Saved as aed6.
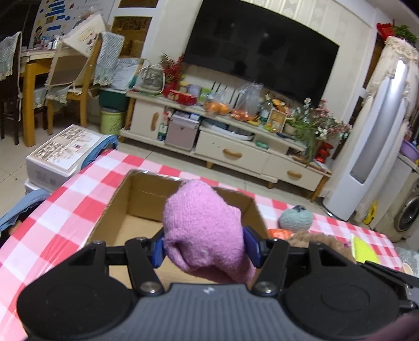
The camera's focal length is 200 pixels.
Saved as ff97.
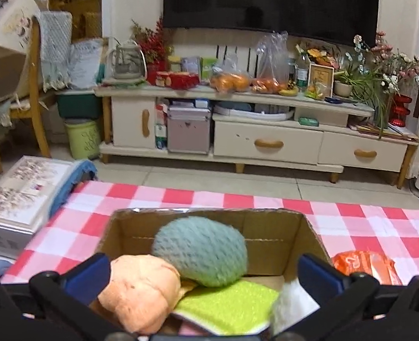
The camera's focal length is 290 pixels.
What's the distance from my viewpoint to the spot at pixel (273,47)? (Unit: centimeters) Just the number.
123.4
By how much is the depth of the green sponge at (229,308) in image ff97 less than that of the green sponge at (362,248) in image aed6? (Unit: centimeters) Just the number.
6.9
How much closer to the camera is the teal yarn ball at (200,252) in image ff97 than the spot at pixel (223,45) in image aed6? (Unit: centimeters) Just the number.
92.3
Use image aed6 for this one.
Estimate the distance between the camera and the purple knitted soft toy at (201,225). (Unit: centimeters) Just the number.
11.6
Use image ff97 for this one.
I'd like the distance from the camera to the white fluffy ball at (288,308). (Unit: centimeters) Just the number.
18.5
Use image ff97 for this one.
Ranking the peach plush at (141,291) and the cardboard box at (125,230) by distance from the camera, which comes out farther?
cardboard box
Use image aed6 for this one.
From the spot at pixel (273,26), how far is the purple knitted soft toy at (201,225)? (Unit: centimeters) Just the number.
160.4
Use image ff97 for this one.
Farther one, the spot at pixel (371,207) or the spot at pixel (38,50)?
spot at pixel (38,50)
